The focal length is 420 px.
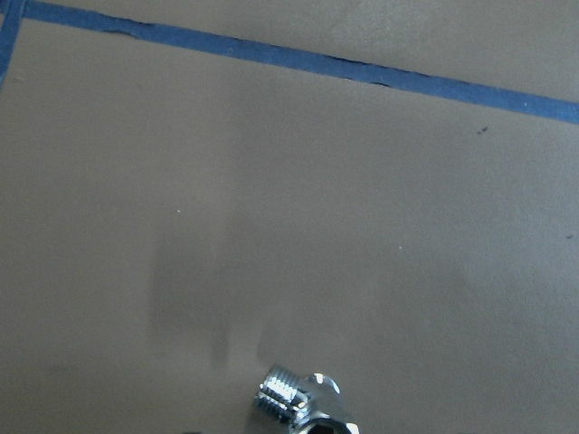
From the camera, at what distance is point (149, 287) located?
0.202m

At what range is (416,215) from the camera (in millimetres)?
202

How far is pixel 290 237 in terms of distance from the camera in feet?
0.665

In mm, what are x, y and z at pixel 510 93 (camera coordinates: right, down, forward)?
(108, -60, 205)

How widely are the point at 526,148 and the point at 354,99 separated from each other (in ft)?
0.286

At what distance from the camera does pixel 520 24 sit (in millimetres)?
208

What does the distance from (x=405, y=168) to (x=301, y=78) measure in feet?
0.224

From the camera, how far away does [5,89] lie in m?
0.211

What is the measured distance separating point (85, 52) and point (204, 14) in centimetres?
6.4

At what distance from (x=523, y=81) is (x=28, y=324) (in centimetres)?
26.9

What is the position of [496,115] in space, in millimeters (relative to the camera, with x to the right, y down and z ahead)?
(101, -49, 205)

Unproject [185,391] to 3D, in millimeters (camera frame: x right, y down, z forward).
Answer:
(-50, 84, 198)

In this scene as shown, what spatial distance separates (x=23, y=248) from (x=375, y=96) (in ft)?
0.620

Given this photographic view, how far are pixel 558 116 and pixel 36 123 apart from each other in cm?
25.9

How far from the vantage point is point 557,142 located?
20.3cm

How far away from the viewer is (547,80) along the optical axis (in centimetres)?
20.6

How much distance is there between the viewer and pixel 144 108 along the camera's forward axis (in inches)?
8.22

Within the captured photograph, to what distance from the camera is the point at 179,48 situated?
211 millimetres
